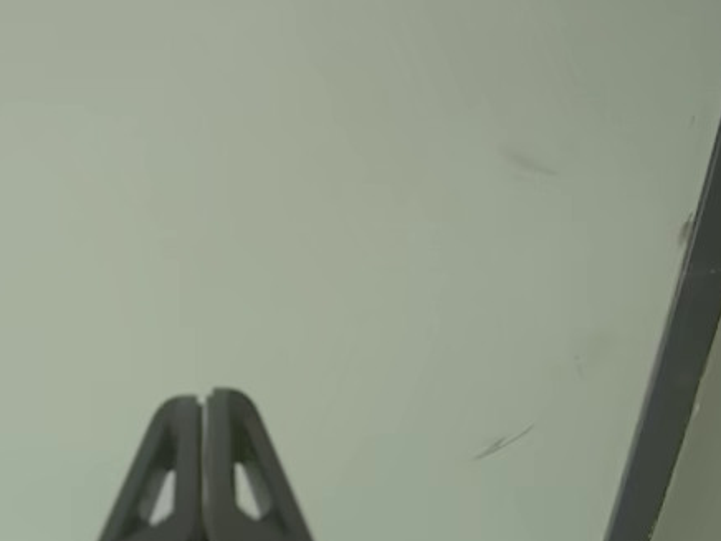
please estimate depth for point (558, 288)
About 26.4 in

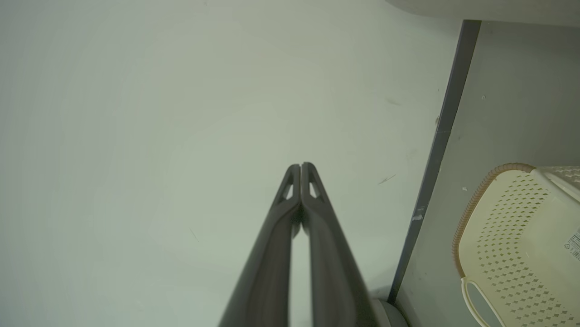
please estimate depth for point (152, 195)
About 25.0 in

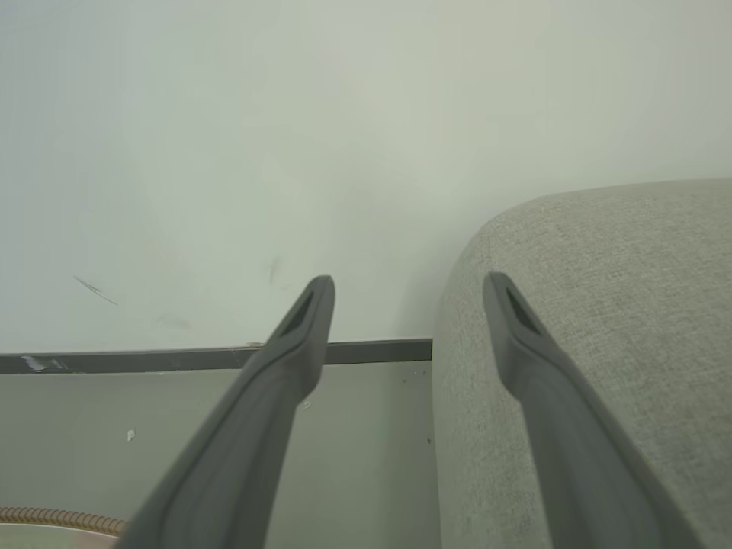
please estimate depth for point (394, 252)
About 17.4 in

